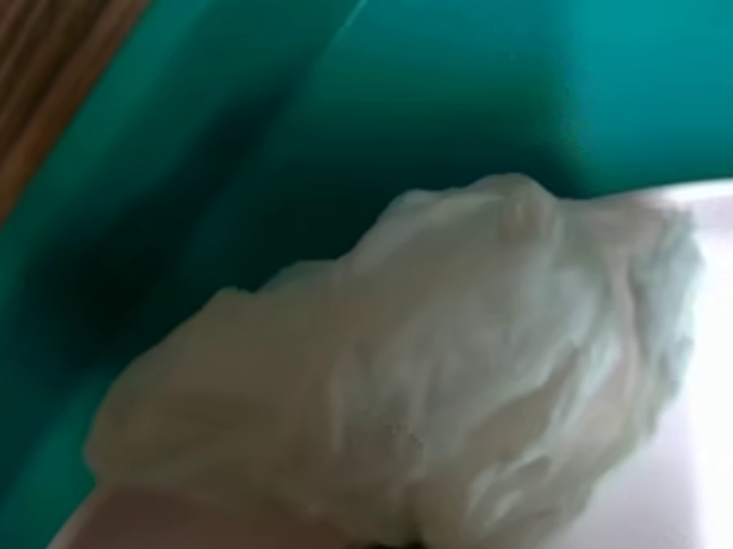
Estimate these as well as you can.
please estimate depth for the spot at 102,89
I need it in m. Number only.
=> 0.086
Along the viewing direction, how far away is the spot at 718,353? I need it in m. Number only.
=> 0.084
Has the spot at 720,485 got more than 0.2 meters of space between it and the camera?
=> no
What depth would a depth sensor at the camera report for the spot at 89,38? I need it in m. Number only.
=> 0.094
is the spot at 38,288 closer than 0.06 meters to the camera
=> no
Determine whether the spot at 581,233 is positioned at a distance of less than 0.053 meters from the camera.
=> no
